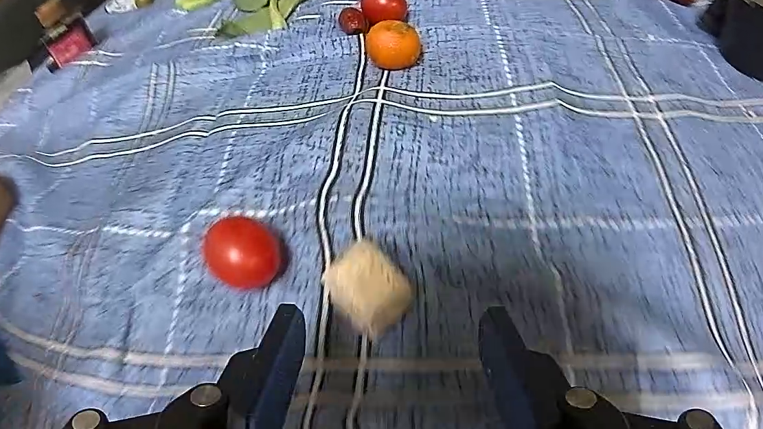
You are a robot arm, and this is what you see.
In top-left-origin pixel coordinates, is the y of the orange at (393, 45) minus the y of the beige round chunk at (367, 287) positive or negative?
negative
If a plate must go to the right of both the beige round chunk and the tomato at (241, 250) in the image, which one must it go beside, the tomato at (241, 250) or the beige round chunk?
the beige round chunk
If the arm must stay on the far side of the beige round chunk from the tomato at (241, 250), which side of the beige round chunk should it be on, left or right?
right
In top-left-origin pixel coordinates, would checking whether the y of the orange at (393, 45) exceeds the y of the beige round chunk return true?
no
